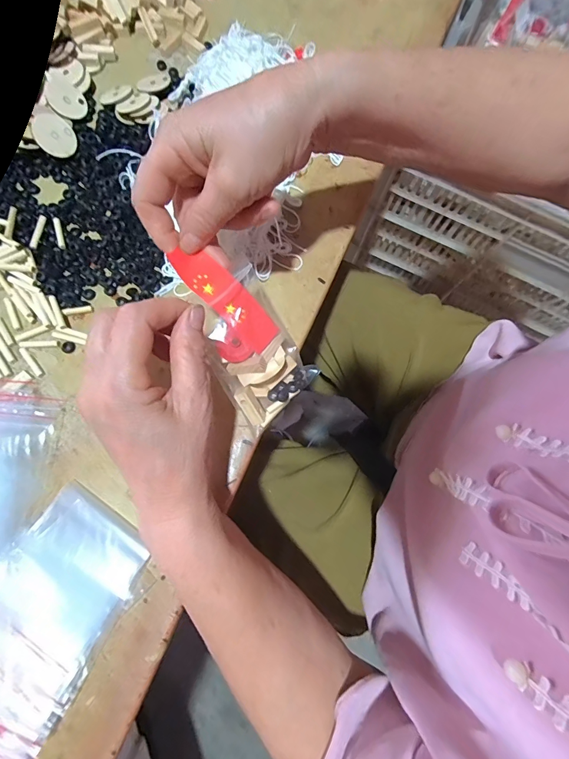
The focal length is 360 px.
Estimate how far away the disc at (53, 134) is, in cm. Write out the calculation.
Edges: (54, 112), (54, 157)
Actual size: about 4.1 cm
Apparent size = 157 - 112 = 45 px
Depth = focal length * actual size / apparent size = 360 * 4.1 / 45 = 32.8 cm
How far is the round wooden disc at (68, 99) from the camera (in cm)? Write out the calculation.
Edges: (45, 82), (86, 115)
Actual size: about 5.1 cm
Apparent size = sqrt((86 - 45)^2 + (115 - 82)^2) = 53 px
Depth = focal length * actual size / apparent size = 360 * 5.1 / 53 = 34.6 cm
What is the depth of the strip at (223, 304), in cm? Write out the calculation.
Edges: (177, 248), (245, 360)
Actual size: about 9.2 cm
Apparent size = sqrt((245 - 177)^2 + (360 - 248)^2) = 131 px
Depth = focal length * actual size / apparent size = 360 * 9.2 / 131 = 25.3 cm
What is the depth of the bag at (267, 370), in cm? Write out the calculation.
Edges: (237, 271), (309, 387)
Actual size: about 10.3 cm
Apparent size = sqrt((309 - 237)^2 + (387 - 271)^2) = 137 px
Depth = focal length * actual size / apparent size = 360 * 10.3 / 137 = 27.1 cm
